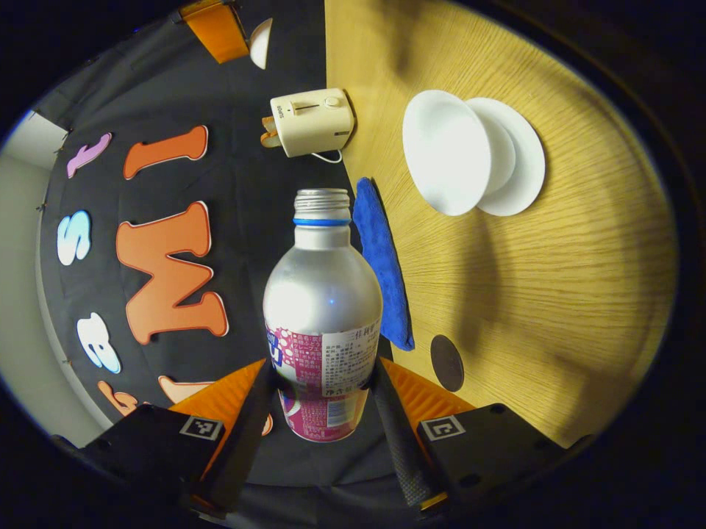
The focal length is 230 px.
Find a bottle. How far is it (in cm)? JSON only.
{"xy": [323, 291], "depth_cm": 9.1}
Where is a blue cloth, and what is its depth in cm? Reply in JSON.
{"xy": [369, 217], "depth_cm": 42.8}
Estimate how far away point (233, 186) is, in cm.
55.0
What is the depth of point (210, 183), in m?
0.54
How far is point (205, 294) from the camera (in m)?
0.51
